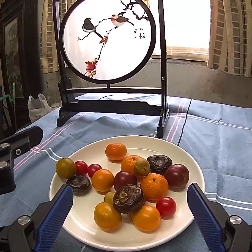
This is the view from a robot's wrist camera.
Prompt: What's the actual width across the heaped fruits at (130, 187)?
Response: My estimate is 1.7 in.

Prompt: Let me check the distance from the heaped fruits at (130, 187) to the plate at (196, 170).
Response: The distance is about 4.8 in.

